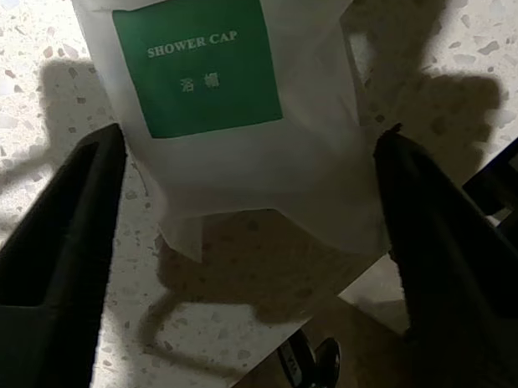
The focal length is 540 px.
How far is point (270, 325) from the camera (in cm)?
17.7
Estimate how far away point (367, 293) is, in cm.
129.7
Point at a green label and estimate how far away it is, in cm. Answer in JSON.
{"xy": [193, 39], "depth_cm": 11.0}
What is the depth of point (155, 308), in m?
0.174
